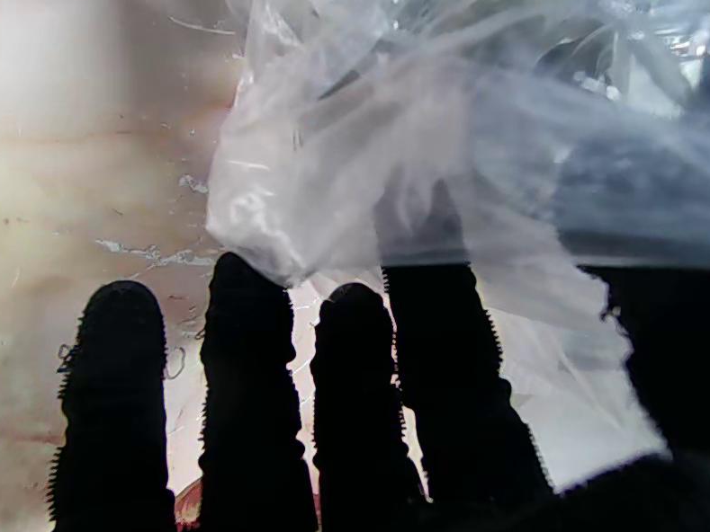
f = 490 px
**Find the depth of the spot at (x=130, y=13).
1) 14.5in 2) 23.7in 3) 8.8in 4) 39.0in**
3)

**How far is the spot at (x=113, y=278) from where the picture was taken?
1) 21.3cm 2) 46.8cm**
1)

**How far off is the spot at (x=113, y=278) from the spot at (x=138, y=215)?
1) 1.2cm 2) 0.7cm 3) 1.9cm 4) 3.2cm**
4)

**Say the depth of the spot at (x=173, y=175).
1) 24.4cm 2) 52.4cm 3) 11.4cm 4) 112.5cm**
1)

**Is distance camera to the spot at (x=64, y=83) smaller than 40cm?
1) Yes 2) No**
1)

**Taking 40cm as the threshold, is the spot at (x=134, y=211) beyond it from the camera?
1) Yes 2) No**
2)

